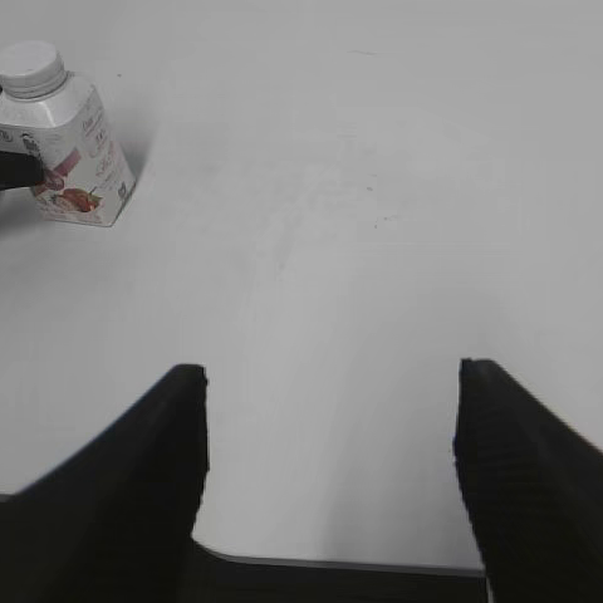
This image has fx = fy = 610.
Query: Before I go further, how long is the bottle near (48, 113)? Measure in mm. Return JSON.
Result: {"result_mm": 132}
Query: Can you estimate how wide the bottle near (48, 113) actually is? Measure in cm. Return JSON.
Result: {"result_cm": 5.5}
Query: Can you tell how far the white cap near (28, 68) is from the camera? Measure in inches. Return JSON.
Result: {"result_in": 14.8}
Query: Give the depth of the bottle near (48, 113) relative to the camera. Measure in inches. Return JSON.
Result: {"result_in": 15.3}
